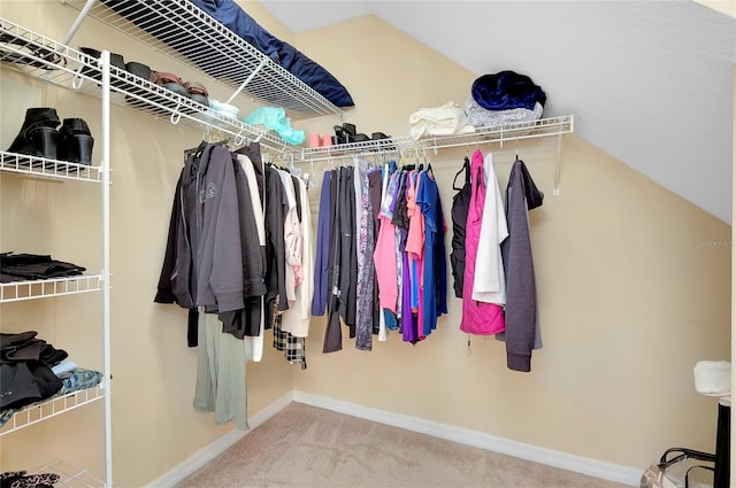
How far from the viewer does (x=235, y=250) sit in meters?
1.41

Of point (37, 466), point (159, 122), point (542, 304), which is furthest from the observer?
point (542, 304)

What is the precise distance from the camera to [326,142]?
2.26 meters

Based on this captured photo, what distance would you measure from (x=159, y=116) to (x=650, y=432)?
2.91 metres

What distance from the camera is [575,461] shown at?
1945 millimetres

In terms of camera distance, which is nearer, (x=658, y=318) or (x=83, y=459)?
(x=83, y=459)

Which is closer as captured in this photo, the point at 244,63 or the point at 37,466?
the point at 37,466

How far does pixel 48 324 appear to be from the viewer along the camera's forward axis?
130cm

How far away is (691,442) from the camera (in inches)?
69.4

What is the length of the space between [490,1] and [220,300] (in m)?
1.65

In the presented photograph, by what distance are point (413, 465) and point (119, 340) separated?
1.62 metres

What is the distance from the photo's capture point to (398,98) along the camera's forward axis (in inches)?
90.0

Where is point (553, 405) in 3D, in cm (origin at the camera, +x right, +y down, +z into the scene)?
(105, 91, 200)

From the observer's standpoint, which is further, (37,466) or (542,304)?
(542,304)

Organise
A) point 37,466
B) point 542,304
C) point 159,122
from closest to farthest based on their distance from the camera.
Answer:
1. point 37,466
2. point 159,122
3. point 542,304

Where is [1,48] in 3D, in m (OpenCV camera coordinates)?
(-1.03, -0.55, 1.00)

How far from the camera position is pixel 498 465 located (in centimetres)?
198

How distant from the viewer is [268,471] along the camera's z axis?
1.90m

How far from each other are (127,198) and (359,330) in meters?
1.26

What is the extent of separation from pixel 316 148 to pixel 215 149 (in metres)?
0.83

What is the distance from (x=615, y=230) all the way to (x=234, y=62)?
2.16 metres

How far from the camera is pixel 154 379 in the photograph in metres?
1.69

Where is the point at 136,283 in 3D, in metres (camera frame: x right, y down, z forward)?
(-1.05, 0.18, 1.61)
